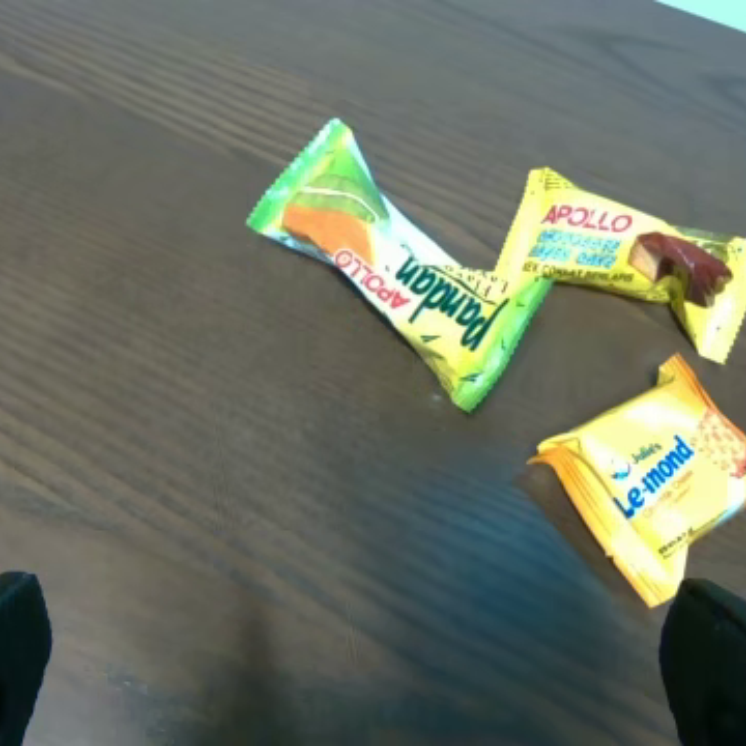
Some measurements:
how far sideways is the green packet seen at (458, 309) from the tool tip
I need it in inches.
1.5 inches right
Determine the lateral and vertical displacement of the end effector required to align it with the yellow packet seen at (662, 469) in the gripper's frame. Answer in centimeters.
10.1 centimeters right and 5.2 centimeters down
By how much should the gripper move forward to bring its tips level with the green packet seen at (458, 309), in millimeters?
~155 millimeters
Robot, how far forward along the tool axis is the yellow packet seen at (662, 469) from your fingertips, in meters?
~0.112 meters
